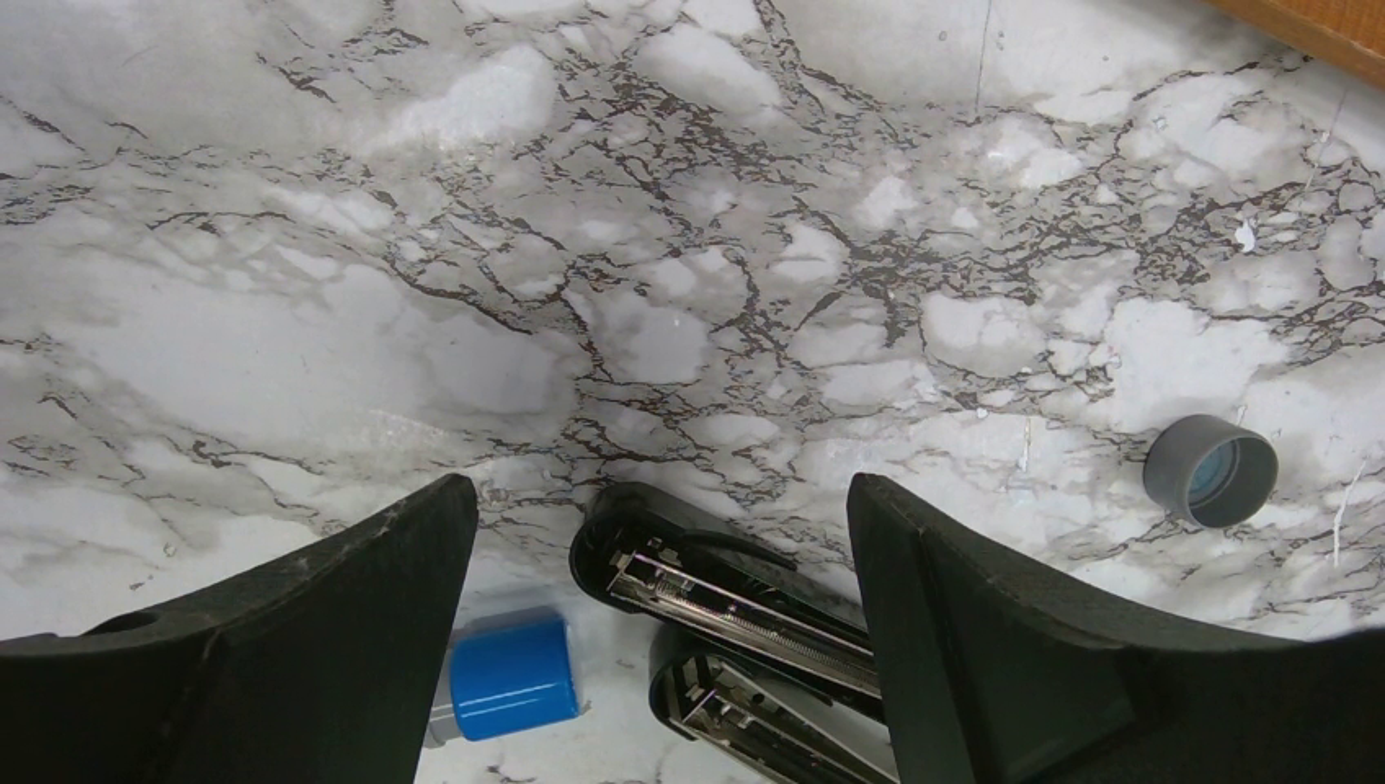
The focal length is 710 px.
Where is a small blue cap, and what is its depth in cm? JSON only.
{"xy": [512, 665], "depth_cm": 18.8}
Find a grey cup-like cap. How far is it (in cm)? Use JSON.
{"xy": [1209, 464], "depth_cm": 22.4}
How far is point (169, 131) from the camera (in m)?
0.155
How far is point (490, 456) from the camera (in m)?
0.190
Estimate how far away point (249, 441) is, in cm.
17.9
